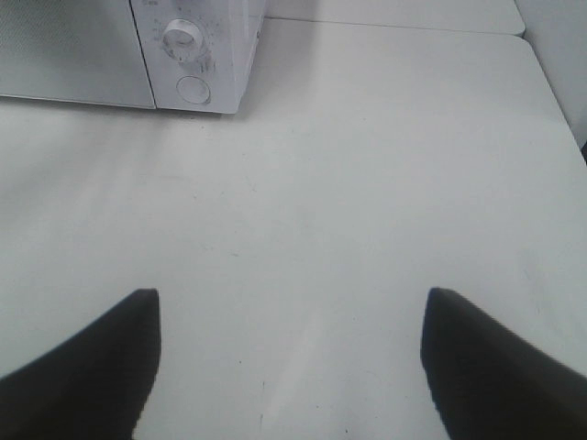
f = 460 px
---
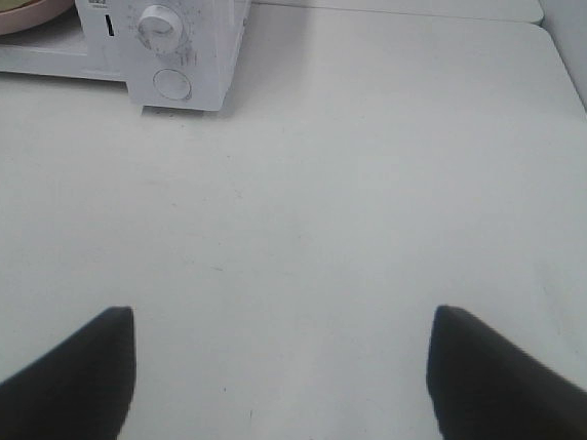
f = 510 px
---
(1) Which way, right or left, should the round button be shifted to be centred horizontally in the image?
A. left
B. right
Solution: B
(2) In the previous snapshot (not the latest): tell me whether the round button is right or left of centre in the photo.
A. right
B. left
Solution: B
